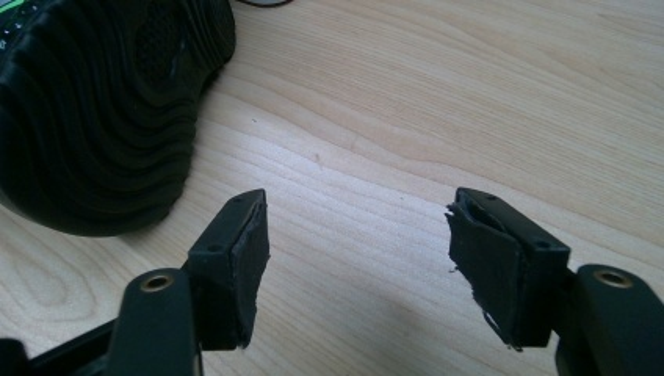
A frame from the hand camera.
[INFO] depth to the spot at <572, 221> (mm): 144
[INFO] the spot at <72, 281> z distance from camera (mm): 133
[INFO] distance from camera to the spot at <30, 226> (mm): 146
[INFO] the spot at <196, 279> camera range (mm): 66
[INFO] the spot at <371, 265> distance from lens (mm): 135
